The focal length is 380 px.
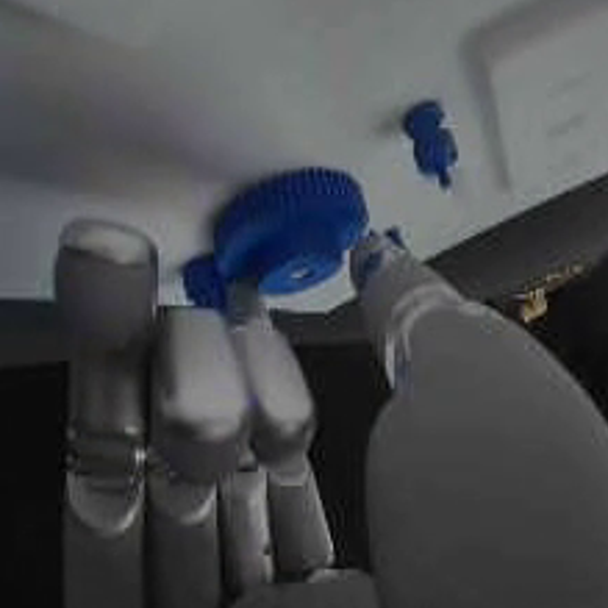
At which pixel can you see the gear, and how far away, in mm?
(287, 231), 129 mm

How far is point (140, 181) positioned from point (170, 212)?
1.9 centimetres

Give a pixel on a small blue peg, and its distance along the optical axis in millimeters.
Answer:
[426, 129], 105 millimeters

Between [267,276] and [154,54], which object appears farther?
[267,276]

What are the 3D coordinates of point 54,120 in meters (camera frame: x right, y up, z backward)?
(-0.055, 0.034, -0.070)

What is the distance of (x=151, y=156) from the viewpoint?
0.094 meters

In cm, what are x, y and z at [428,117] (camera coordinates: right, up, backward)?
(3.7, 4.6, -10.5)

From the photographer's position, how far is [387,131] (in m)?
0.116

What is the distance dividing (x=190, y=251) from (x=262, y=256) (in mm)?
33

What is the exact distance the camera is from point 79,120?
74mm

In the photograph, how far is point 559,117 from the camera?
0.371 ft

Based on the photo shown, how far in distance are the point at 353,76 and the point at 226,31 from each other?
0.036 m

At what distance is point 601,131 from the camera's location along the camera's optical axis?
13.0 cm

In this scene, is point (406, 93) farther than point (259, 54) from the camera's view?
Yes

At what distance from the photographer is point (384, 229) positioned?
18.8cm

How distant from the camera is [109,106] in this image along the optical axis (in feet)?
0.244

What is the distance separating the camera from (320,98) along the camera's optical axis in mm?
95

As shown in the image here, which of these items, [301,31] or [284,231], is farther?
[284,231]

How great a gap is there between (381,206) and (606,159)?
0.138 metres
